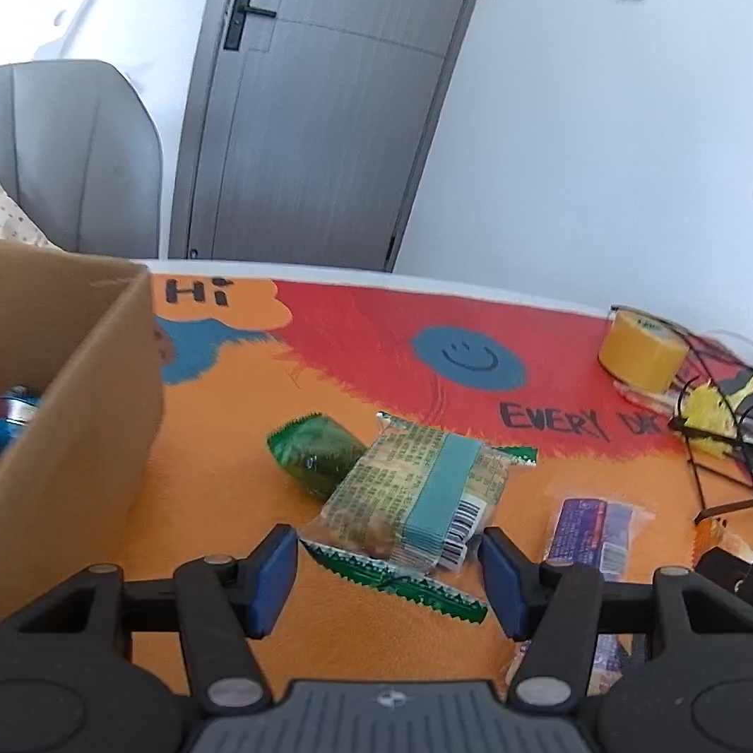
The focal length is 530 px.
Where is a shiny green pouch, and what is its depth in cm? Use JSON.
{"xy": [311, 451], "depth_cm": 23.1}
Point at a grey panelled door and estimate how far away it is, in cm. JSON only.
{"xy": [318, 103], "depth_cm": 153.7}
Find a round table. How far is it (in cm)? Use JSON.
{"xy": [227, 541], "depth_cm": 21.9}
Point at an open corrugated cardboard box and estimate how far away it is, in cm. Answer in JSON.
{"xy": [64, 449], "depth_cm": 12.8}
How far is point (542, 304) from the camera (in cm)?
54.5
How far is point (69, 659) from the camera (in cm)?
5.9
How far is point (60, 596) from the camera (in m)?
0.080
